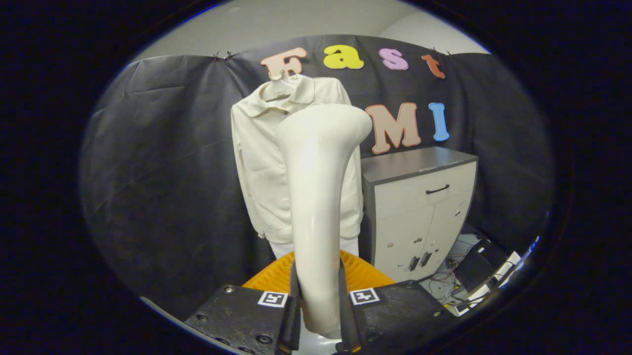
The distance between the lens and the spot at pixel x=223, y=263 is 534 mm.
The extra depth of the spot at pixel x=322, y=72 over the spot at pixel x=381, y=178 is 193 mm.
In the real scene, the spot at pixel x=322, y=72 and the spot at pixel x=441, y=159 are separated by 761 mm, point to point.
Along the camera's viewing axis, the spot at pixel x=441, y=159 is 497 mm out.
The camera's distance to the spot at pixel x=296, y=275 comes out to 97 mm.
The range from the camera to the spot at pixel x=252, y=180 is 506 mm.
